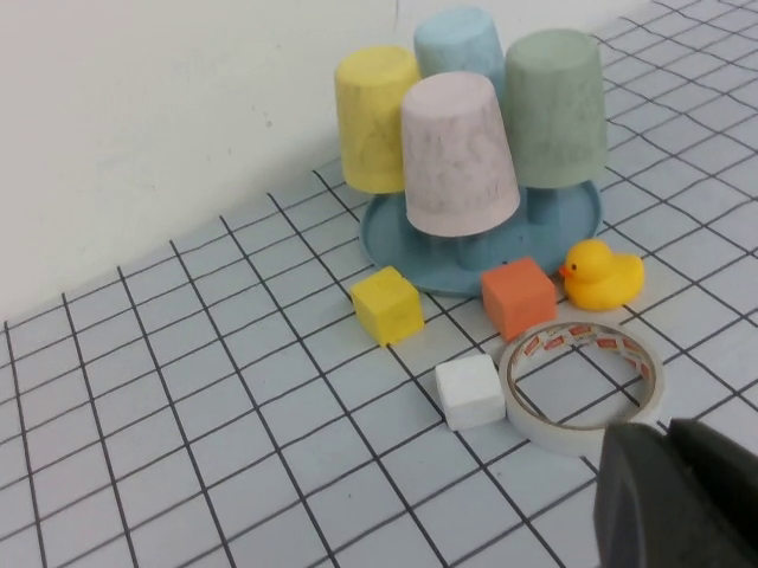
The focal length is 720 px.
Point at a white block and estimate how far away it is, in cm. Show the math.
Position in the image: (469, 387)
Edge pixels: (461, 359), (479, 424)
Apparent size = √((479 − 461)² + (424 − 359)²) = 67 px
Real size ≈ 3.9 cm
Distance = focal length × real size ÷ apparent size = 720 × 3.9 ÷ 67 = 41.9 cm
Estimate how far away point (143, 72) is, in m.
0.56
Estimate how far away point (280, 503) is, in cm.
42.0
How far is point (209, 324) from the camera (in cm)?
55.5
